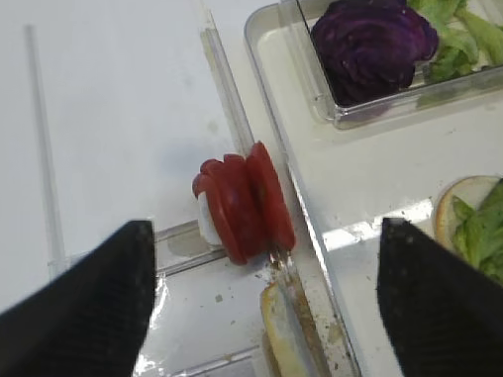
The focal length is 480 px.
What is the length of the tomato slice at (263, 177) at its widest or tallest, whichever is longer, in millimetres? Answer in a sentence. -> Based on the photo, the length of the tomato slice at (263, 177) is estimated at 78 mm.
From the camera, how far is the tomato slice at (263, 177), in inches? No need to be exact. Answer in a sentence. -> The distance from the camera to the tomato slice at (263, 177) is 13 in.
